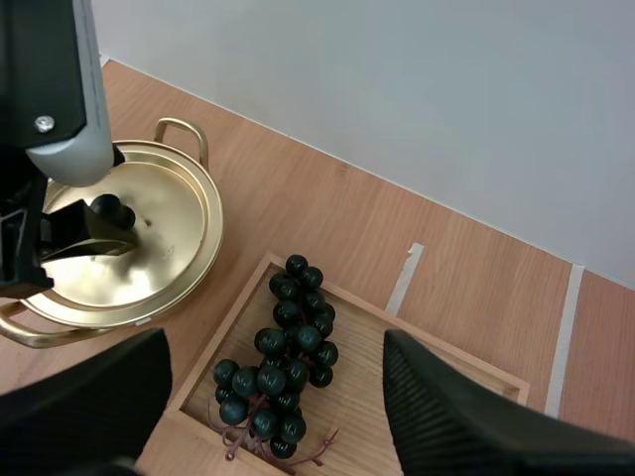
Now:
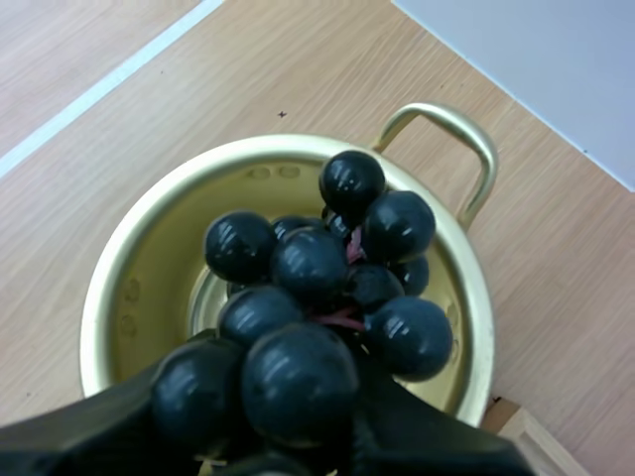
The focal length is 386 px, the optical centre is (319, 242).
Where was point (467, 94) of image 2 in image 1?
[222, 122]
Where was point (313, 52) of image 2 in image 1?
[128, 118]
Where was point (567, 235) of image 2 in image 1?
[287, 176]
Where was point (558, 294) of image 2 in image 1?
[288, 204]
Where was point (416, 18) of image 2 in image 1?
[185, 90]
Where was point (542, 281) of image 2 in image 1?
[278, 201]
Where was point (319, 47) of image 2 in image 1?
[132, 114]
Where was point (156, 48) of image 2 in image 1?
hidden
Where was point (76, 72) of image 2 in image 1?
out of view
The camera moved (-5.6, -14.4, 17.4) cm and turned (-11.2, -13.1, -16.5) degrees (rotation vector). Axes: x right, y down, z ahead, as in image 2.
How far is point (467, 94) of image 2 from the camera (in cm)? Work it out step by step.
Match in image 1: (222, 122)
Lens distortion: small
Without the rotation = (222, 122) rotated by (11.2, 13.1, 16.5) degrees = (358, 25)
Parallax in x = 358 - 467 = -109 px
Pixels from centre = 358 - 319 = 39 px
Depth = (focal length * move right - pixels from centre * move ahead) / parallax = (386 * (-5.6) - 39 * 17.4) / (-109) = (-2161.6 - 678.6) / (-109) = -2840.2 / (-109) = 26.1 cm
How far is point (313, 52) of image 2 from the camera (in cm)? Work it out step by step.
Match in image 1: (128, 118)
Lens distortion: small
Without the rotation = (128, 118) rotated by (11.2, 13.1, 16.5) degrees = (268, 2)
Parallax in y = 2 - 52 = -50 px
Pixels from centre = 2 - 242 = -240 px
Depth = (focal length * move down - pixels from centre * move ahead) / parallax = (386 * (-14.4) - (-240) * 17.4) / (-50) = (-5558.4 - (-4176)) / (-50) = -1382.4 / (-50) = 27.6 cm
